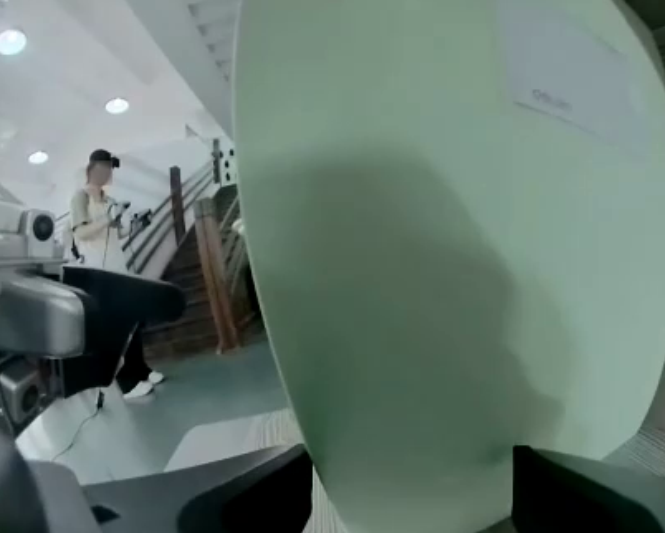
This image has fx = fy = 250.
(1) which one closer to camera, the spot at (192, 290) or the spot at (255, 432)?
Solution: The spot at (255, 432)
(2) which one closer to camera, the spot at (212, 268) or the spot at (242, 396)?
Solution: The spot at (242, 396)
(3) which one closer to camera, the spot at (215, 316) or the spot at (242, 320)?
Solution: The spot at (215, 316)
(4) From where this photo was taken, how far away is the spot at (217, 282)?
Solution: 7.7 ft
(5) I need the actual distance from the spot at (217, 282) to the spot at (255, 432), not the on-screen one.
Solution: 7.6 ft
